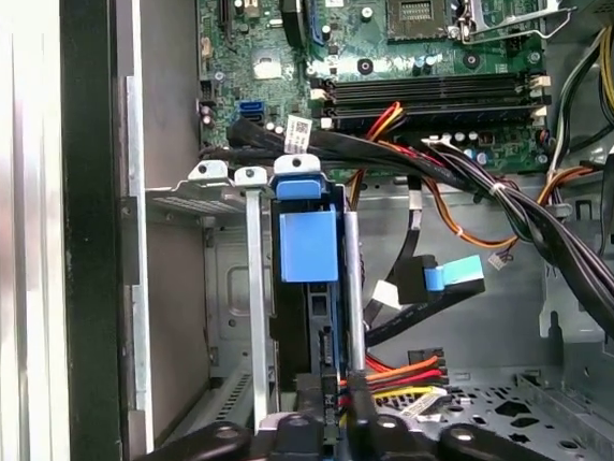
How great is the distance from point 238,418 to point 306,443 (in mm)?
137

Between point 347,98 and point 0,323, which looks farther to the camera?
point 0,323

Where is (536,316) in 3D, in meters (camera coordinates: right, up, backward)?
(0.167, -0.062, -0.310)

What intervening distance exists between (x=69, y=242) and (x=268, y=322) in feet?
0.254

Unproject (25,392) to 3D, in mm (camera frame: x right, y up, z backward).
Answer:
(-219, -126, -327)

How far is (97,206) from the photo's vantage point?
14.7 cm

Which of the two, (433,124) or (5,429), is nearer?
(433,124)

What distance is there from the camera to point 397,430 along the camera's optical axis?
110mm

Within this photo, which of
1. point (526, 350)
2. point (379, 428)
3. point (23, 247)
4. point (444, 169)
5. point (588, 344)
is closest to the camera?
point (379, 428)

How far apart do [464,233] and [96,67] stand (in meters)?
0.240

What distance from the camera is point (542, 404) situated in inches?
10.17

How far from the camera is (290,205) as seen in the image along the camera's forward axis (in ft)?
0.537

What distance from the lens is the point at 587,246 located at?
0.230 m

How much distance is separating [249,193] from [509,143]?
8.51 inches

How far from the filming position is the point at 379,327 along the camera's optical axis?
0.669ft

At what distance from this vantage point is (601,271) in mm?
205

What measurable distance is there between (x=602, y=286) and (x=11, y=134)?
1.331ft

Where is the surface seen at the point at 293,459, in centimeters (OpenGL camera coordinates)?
(-0.3, -5.0, -9.3)

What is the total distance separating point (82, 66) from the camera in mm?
149

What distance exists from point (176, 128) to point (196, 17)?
0.359ft

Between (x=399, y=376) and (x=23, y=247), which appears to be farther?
(x=23, y=247)

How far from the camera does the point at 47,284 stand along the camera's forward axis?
32.8cm

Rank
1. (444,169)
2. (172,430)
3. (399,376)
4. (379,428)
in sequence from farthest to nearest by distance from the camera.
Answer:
(444,169)
(172,430)
(399,376)
(379,428)
